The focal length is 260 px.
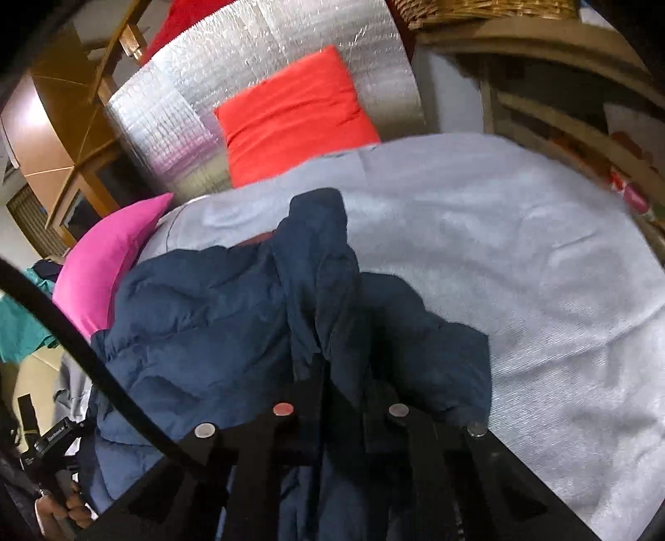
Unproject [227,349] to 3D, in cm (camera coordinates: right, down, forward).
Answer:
(-8.2, 4.2, 17.5)

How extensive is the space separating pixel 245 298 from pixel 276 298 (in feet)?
0.090

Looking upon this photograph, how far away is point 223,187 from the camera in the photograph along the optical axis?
2.684 ft

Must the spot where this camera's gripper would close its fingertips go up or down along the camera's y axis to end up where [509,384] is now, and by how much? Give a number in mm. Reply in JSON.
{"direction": "down", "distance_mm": 28}

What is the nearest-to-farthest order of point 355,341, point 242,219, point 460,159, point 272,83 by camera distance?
point 355,341 < point 460,159 < point 242,219 < point 272,83

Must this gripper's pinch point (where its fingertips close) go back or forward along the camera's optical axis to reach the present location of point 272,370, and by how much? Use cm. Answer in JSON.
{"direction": "forward", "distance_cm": 4.1}

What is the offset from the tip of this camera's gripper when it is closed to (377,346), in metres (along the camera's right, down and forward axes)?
(0.023, -0.004, 0.023)

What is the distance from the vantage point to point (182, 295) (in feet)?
0.678

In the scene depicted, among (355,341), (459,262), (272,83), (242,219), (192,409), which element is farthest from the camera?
(272,83)

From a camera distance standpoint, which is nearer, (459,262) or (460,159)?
(459,262)

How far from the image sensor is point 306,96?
0.504 meters

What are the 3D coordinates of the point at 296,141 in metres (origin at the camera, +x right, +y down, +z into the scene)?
(-0.097, -0.361, 0.528)

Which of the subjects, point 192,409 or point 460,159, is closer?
point 192,409

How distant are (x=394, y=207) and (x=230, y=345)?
226 mm

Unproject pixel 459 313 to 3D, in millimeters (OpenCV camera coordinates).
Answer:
(97, 16, 186)

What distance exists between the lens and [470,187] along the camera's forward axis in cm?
27.7

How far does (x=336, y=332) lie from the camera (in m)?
0.122

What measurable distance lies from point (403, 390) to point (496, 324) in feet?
0.325

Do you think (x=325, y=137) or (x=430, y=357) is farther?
(x=325, y=137)

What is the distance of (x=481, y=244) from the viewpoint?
0.217m

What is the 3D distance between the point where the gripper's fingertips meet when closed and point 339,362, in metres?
0.018

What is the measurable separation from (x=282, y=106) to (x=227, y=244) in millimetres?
415

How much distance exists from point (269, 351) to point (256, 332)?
1.8 cm

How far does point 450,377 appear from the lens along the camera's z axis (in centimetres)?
12.7

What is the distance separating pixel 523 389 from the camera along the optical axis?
0.134 metres

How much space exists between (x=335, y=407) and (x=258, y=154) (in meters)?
0.634

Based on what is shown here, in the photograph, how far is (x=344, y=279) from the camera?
14.3 centimetres
